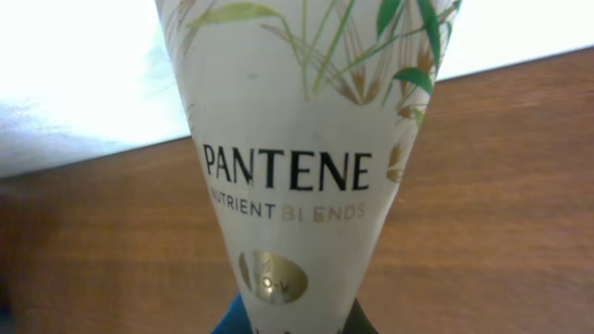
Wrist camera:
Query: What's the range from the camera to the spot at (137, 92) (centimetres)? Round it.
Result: 29 cm
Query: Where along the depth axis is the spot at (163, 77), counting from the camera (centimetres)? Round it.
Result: 27 cm
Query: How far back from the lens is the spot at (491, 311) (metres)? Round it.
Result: 0.20 m
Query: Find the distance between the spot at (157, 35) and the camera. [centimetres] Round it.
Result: 22 cm
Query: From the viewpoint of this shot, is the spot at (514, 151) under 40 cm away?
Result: yes
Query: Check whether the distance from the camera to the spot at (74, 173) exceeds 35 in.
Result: no
